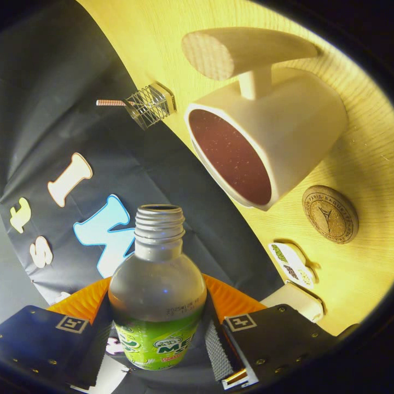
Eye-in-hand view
(1) Checking: how far is the small patterned tag at (291,264) from my camera right now in centimetres?
Solution: 32.5 centimetres or so.
(2) Checking: how far is the spot at (180,144) from my camera right now in centimetres?
Solution: 67.6 centimetres or so.
(3) Checking: how far is the spot at (191,295) from my camera right now in centimetres?
Solution: 9.1 centimetres or so.
(4) Checking: how far is the spot at (135,199) from my camera right now in centimetres?
Solution: 66.0 centimetres or so.
(5) Checking: how far is the spot at (212,306) from my camera right now in centimetres?
Solution: 9.0 centimetres or so.
(6) Checking: how far is the spot at (178,230) from my camera right now in centimetres?
Solution: 9.9 centimetres or so.
(7) Camera-to-spot at (146,261) range in centimetres?
Solution: I'd say 9.3 centimetres.
